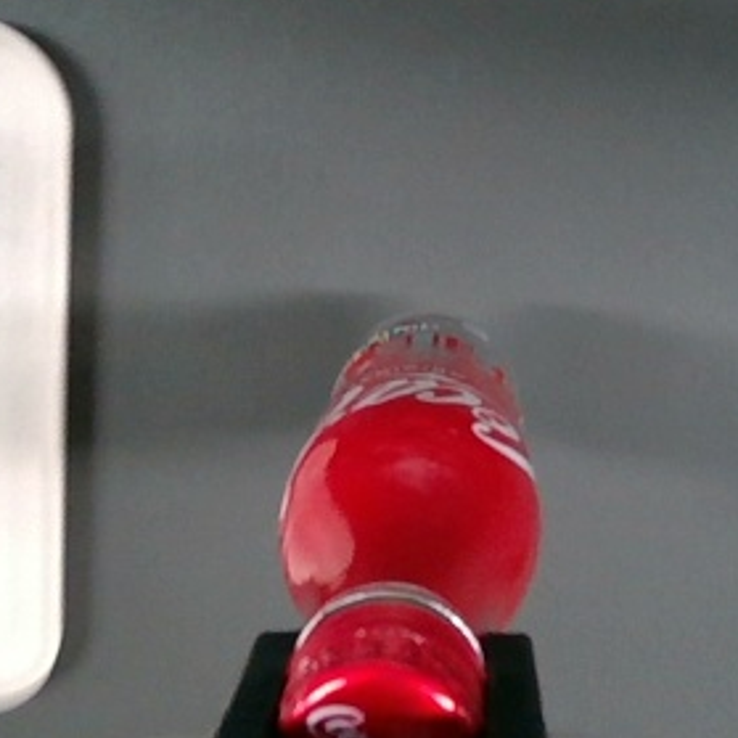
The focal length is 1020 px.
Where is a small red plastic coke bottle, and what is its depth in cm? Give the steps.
Pixel: (411, 519)
Edge pixels: (286, 580), (530, 580)
Apparent size = 530 - 286 = 244 px
Physical size ~ 4.4 cm
Distance from the camera = focal length * physical size / apparent size = 1020 * 4.4 / 244 = 18.4 cm
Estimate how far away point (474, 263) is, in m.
0.375
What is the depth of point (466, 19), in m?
0.351
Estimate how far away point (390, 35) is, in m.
0.352
